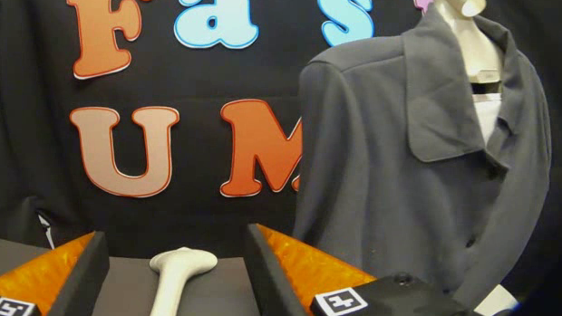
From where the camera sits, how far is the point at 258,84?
0.85 metres

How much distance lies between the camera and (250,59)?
0.83m

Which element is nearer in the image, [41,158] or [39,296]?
[39,296]

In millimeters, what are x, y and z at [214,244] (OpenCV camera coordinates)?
(-205, 346, 966)

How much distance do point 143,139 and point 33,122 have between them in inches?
15.98

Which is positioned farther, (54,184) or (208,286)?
(54,184)

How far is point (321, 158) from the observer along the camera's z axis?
10.87 inches

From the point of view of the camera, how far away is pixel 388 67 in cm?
25.2

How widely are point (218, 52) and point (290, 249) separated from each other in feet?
2.60

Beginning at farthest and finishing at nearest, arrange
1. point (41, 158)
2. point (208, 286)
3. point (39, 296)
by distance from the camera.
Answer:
point (41, 158)
point (208, 286)
point (39, 296)

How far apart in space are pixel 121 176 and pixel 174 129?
252 millimetres

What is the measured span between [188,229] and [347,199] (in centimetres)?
81.0

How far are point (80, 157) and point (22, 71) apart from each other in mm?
397

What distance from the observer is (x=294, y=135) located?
3.009 feet

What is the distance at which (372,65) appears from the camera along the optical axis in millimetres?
251

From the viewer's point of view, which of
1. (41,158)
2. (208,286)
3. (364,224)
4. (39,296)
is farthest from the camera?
(41,158)

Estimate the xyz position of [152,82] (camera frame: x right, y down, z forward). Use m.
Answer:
(-0.367, -0.251, 0.779)

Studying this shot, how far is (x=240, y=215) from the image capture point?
953 millimetres

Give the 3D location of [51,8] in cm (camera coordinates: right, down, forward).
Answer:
(-69.8, -54.6, 61.4)

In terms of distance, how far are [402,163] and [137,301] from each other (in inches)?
16.47

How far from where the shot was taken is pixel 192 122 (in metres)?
0.84

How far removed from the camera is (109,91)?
2.483 feet
